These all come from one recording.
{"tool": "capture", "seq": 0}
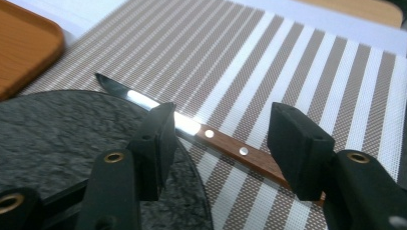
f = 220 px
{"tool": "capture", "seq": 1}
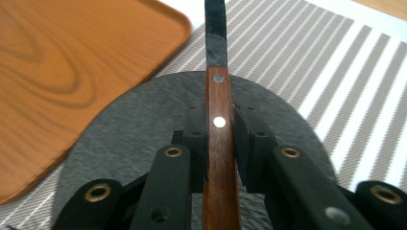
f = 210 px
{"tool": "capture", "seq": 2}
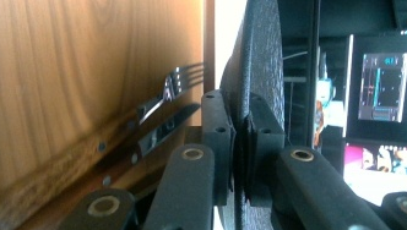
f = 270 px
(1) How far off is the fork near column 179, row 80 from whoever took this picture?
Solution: Along the camera's viewing axis, the fork near column 179, row 80 is 0.250 metres out.
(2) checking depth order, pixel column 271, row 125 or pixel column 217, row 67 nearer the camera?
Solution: Of pixel column 271, row 125 and pixel column 217, row 67, the camera is closer to pixel column 271, row 125.
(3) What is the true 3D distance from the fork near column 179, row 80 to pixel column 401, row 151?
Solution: Going straight from the fork near column 179, row 80 to pixel column 401, row 151 covers 1.630 metres.
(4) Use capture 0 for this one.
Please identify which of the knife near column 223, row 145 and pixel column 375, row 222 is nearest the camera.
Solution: The nearer to the camera, of the knife near column 223, row 145 and pixel column 375, row 222, is pixel column 375, row 222.
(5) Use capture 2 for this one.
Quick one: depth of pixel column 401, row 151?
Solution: Pixel column 401, row 151 is at a depth of 1.426 metres.
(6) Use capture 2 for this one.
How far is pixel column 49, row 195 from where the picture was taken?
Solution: From the lens, pixel column 49, row 195 is about 0.142 metres away.
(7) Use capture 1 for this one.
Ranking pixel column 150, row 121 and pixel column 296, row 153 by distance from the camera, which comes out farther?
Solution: Between pixel column 296, row 153 and pixel column 150, row 121, the one that lies farther from the camera is pixel column 150, row 121.
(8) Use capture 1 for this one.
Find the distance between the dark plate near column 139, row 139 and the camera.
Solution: As far as I can tell, the dark plate near column 139, row 139 is 0.180 metres from the camera.
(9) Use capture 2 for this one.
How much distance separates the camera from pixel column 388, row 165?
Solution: The camera sees pixel column 388, row 165 at a depth of 1.452 metres.
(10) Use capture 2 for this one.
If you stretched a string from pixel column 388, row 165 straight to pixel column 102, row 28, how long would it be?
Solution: Between pixel column 388, row 165 and pixel column 102, row 28, the distance is 1.716 metres.
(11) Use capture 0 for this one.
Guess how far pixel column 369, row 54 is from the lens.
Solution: The camera depth at pixel column 369, row 54 is 0.208 metres.
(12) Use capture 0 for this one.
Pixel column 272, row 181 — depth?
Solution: The photo places pixel column 272, row 181 at a depth of 0.150 metres.
